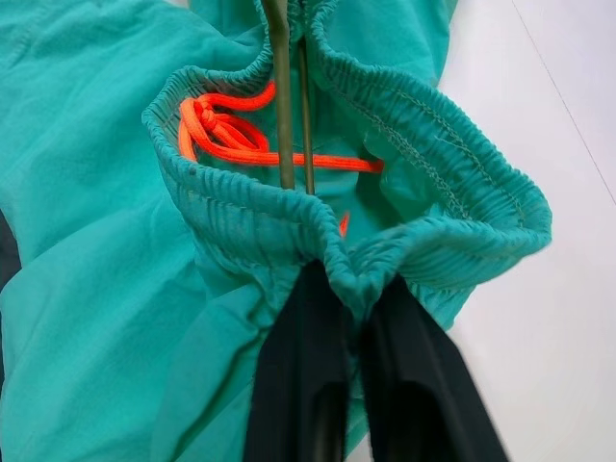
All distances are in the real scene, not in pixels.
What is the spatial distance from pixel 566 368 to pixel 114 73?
32.2cm

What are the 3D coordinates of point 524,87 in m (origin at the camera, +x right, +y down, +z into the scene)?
(0.176, -0.114, 0.299)

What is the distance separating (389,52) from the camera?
0.20 meters

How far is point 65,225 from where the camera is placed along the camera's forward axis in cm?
15.8

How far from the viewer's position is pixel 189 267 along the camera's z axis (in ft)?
0.48

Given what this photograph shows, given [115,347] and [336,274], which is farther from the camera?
[115,347]

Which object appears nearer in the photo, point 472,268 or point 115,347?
point 472,268

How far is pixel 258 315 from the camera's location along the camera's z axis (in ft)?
0.37

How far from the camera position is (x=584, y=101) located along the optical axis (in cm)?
32.2

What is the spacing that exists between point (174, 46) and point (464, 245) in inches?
7.04

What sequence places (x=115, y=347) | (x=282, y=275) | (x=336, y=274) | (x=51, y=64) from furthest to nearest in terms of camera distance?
(x=51, y=64), (x=115, y=347), (x=282, y=275), (x=336, y=274)

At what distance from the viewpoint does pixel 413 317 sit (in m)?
0.06

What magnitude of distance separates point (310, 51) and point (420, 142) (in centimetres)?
5.0

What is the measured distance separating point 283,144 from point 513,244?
0.217ft

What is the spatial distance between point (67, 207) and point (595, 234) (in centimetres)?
34.8

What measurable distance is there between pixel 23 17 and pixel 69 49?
1.10 inches

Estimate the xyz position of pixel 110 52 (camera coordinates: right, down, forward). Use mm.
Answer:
(-102, -94, 197)

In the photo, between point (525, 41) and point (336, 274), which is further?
point (525, 41)

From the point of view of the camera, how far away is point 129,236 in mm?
151

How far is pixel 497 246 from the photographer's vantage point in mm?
86

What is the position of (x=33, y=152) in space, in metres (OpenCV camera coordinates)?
(-0.119, -0.034, 0.165)

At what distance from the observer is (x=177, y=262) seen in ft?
0.48

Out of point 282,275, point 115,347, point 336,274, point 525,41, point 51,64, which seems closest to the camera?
point 336,274
